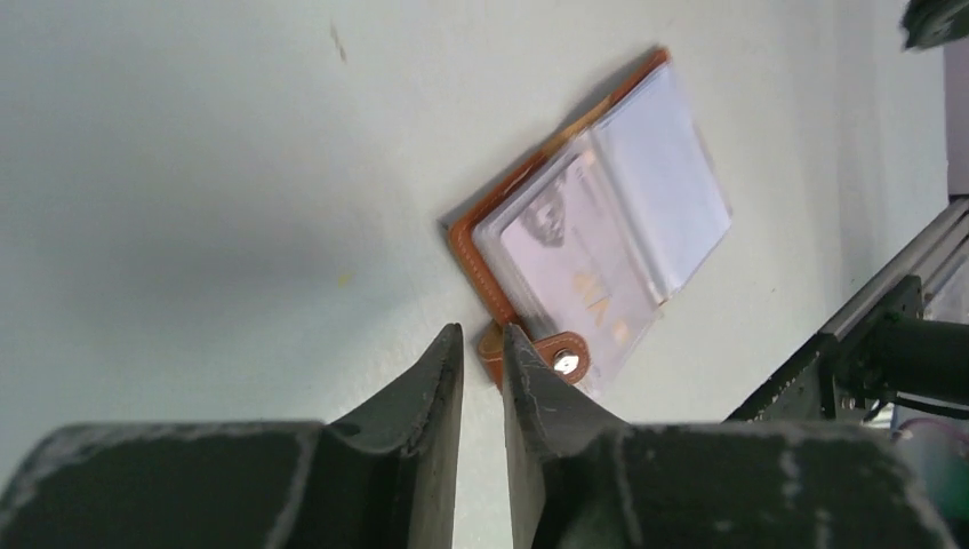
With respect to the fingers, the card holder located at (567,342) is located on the right.
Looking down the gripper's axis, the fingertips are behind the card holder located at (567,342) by 0.018 metres.
